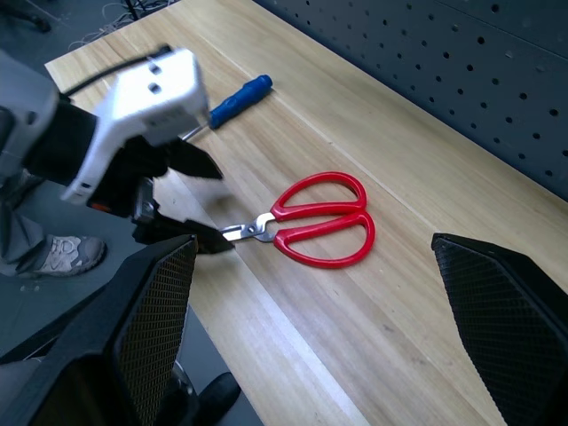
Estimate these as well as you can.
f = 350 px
> Estimate the camera's range to pixel [532, 272]. A rough figure will do. Spell it out.
Seven centimetres.
> Estimate the camera's range to pixel [271, 354]. A rough figure will do. Spell it out.
Twenty-five centimetres.
> Estimate the camera's range to pixel [326, 198]. A rough figure will do. Spell it out.
Thirty-one centimetres.
> Estimate the camera's range to pixel [291, 112]. A rough figure will do. Spell it out.
Thirty-eight centimetres.
